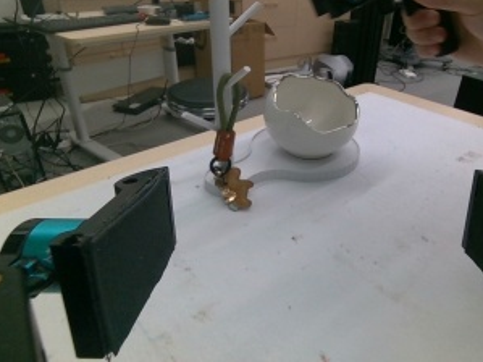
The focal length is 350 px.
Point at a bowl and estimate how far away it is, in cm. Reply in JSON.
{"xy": [299, 123], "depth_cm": 45.1}
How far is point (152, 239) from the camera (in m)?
0.08
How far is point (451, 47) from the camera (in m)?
0.34
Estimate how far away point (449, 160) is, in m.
0.56
